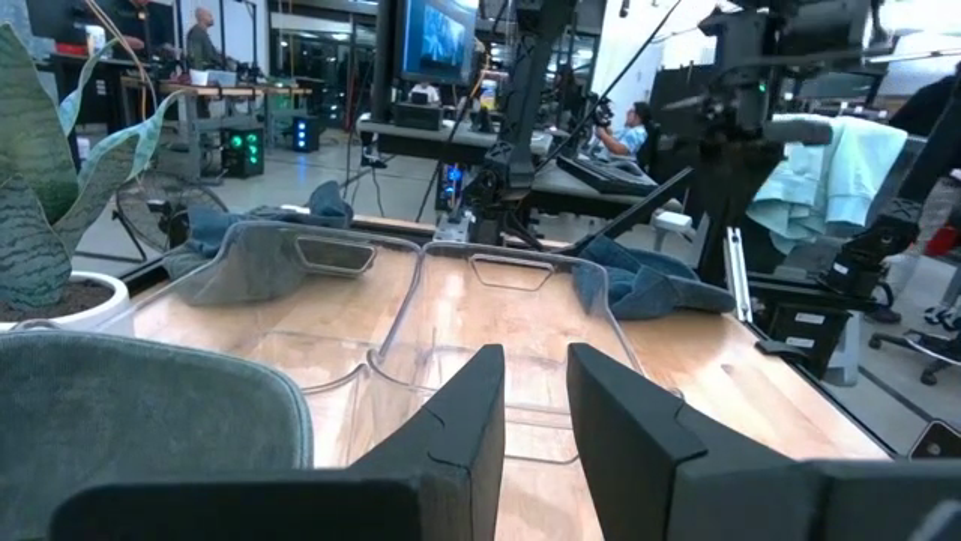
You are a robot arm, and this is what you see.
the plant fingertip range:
34.1 cm.
